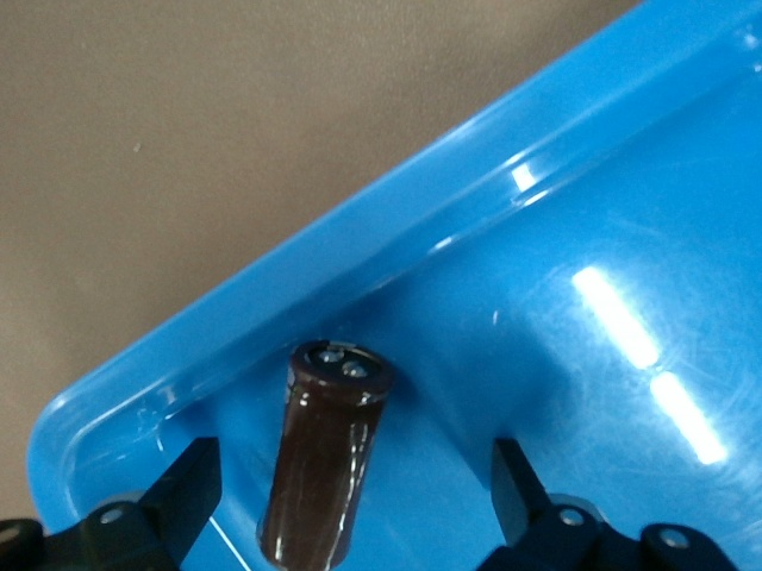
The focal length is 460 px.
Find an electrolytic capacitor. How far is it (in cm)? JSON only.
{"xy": [325, 465], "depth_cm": 11.9}
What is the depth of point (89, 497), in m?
0.138
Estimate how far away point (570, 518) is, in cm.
10.3
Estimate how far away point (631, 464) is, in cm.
13.5
